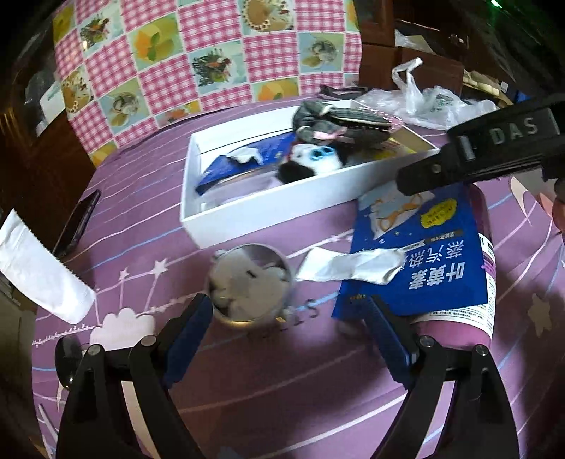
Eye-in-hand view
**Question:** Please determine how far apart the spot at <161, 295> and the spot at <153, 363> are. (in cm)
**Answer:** roughly 11.7 centimetres

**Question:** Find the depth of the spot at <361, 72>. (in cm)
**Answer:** It's about 44.3 centimetres away.

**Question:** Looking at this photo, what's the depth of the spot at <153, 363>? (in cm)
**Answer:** 5.7 centimetres or so.

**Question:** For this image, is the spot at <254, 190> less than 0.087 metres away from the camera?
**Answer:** no

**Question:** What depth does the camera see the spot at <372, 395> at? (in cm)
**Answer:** Maybe 9.7 centimetres.

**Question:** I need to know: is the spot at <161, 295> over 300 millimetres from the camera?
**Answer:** no

